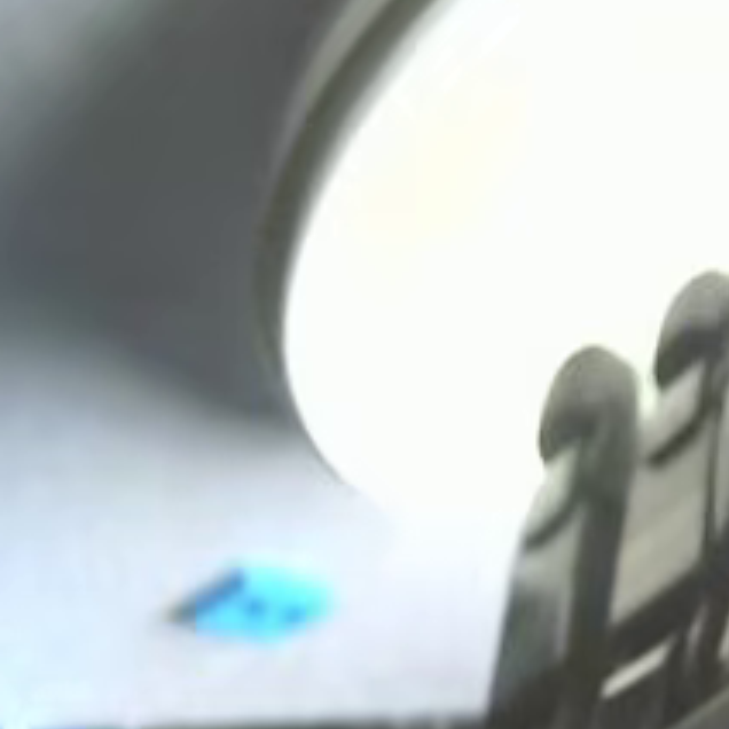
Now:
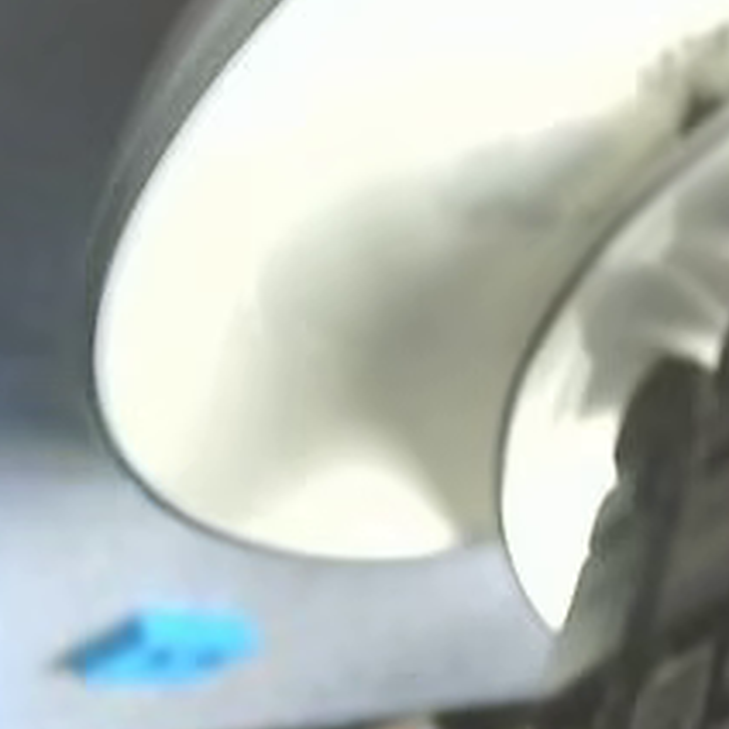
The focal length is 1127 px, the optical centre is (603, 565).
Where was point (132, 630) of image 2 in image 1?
[234, 582]
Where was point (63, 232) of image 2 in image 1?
[220, 198]
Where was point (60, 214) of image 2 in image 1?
[219, 184]
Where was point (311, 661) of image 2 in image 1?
[373, 638]
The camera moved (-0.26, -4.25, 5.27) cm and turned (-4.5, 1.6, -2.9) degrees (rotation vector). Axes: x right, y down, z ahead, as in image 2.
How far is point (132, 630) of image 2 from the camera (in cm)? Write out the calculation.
Same point in image 1: (234, 582)
Lens distortion: small
With the camera's turn undone = (234, 582) rotated by (4.5, -1.6, 2.9) degrees = (200, 473)
Parallax in y = 473 - 630 = -157 px
Pixels from centre = 473 - 565 = -92 px
Depth = (focal length × move down - pixels from centre × move ahead) / parallax = (1127 × (-4.25) - (-92) × 5.27) / (-157) = (-4789.75 - (-484.84)) / (-157) = -4304.91 / (-157) = 27.4 cm
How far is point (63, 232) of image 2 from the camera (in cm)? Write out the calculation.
Same point in image 1: (220, 198)
Lens distortion: small
With the camera's turn undone = (220, 198) rotated by (4.5, -1.6, 2.9) degrees = (195, 72)
Parallax in y = 72 - 232 = -160 px
Pixels from centre = 72 - 565 = -493 px
Depth = (focal length × move down - pixels from centre × move ahead) / parallax = (1127 × (-4.25) - (-493) × 5.27) / (-160) = (-4789.75 - (-2598.11)) / (-160) = -2191.64 / (-160) = 13.7 cm
